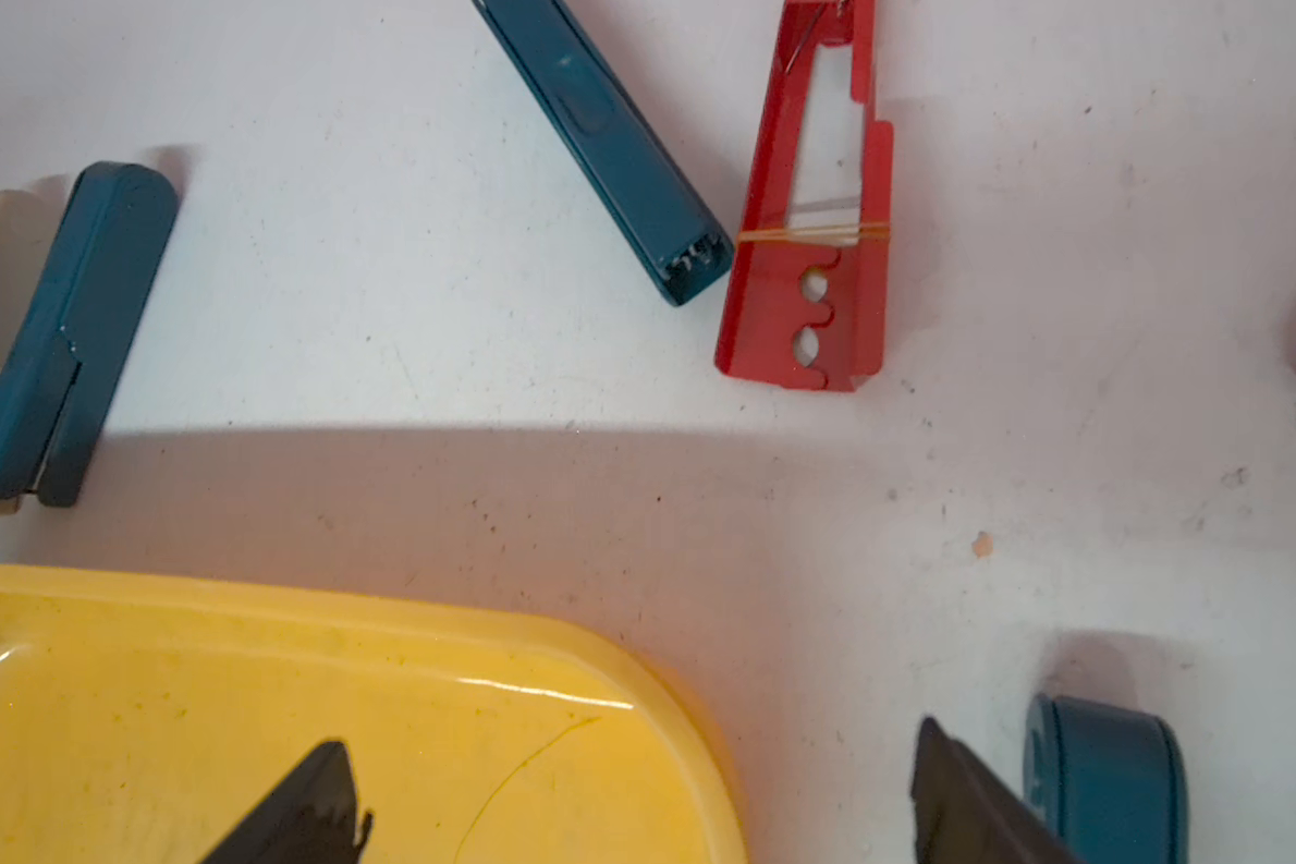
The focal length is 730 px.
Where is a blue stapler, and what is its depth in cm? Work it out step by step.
Pixel: (601, 124)
Endpoints: (568, 148), (633, 104)
Span in the image = sqrt((633 - 568)**2 + (148 - 104)**2) = 78 px
Actual span ~ 2.5 cm
Depth = focal length * actual span / span in the image = 730 * 2.5 / 78 = 23.4 cm
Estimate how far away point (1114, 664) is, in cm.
19.0
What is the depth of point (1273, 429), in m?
0.19
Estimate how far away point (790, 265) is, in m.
0.24
